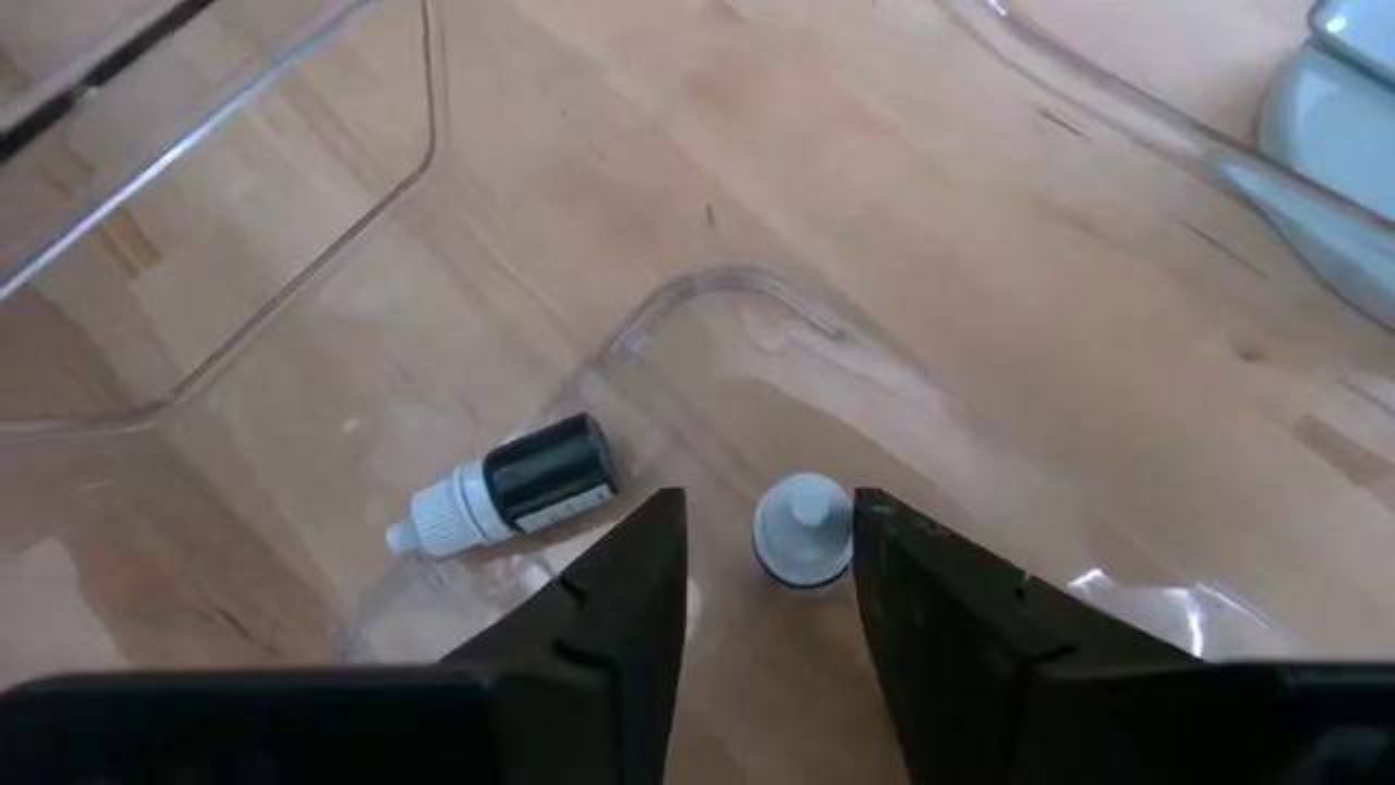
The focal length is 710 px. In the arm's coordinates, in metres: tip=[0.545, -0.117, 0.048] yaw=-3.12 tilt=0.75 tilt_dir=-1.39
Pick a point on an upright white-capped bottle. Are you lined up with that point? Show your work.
Upright white-capped bottle: at (805, 530)
Spot straight below the gripper: (780, 523)
Offset right in the image ~ 0.004 m
Offset up in the image ~ -0.002 m
Image right, in the arm's axes = (cos(yaw), sin(yaw)) = (cos(-3.12), sin(-3.12)) = (-1.000, -0.022)
Image up, in the arm's axes = (-sin(yaw), cos(yaw)) = (0.022, -1.000)
Move = offset right * image right + offset up * image up = 0.004 * (-1.000, -0.022) + (-0.002) * (0.022, -1.000) = (-0.004, 0.002) m
Target = tip + move = (0.545, -0.117) + (-0.004, 0.002) = (0.541, -0.115) m
Length of the move = sqrt((-0.004)**2 + 0.002**2) = 0.004 m
Lined up (within 0.02 m)? 0.004 < 0.02, so yes
